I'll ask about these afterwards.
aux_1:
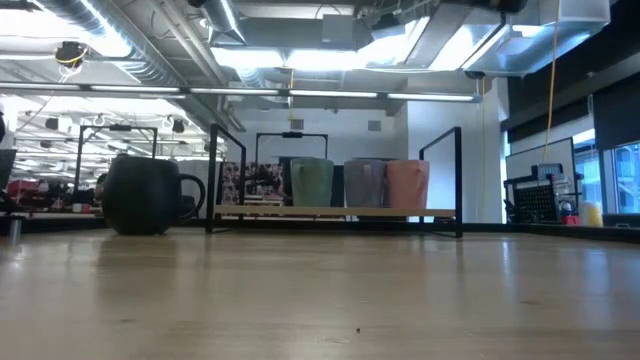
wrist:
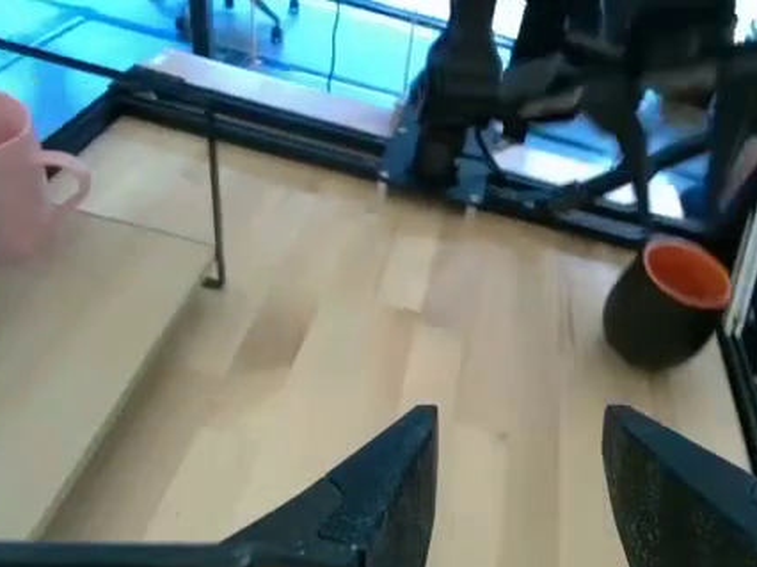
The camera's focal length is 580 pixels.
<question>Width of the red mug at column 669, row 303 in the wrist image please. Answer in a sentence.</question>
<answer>In reality, the red mug at column 669, row 303 in the wrist image is 4.0 in wide.</answer>
